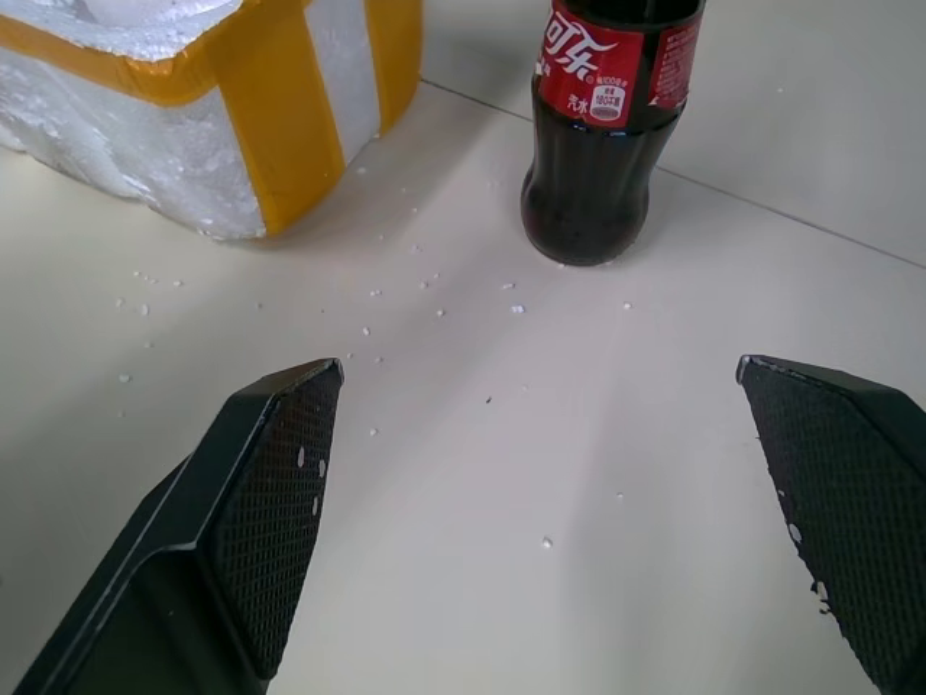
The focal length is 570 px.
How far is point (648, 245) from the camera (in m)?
0.282
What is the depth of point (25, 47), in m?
0.200
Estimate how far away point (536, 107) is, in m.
0.220
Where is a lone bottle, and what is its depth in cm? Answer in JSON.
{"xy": [608, 131], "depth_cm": 20.3}
